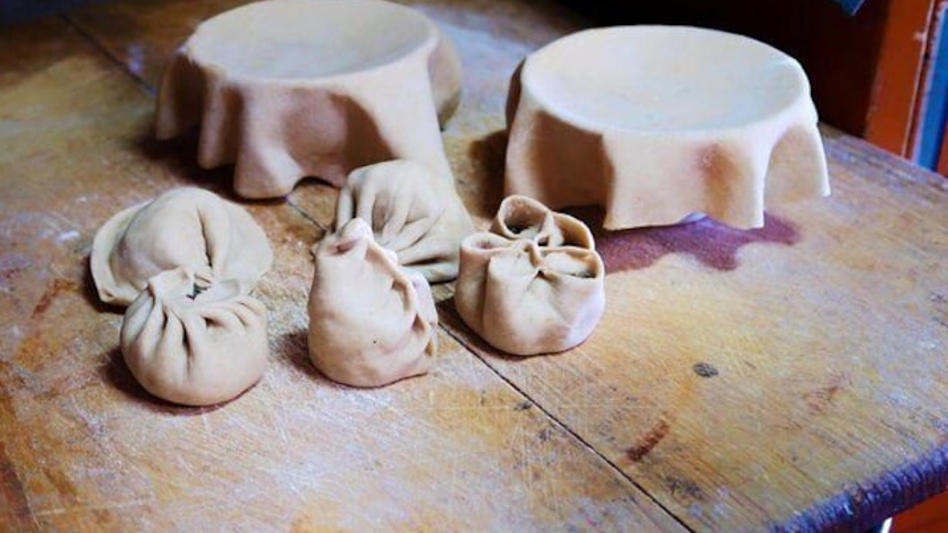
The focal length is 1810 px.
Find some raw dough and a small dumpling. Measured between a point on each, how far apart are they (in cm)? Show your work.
Raw dough: pixel (662, 126), depth ≈ 75.6 cm
Small dumpling: pixel (177, 243), depth ≈ 72.0 cm
Gap across the image ≈ 20.4 cm
Depth gap = 75.6 - 72.0 = 3.6 cm
Straight-line distance = √(gap across the image² + depth gap²) = √(20.4² + 3.6²) = 20.7 cm
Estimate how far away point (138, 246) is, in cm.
72.7
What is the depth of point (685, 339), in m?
0.698
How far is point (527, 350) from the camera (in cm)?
68.9
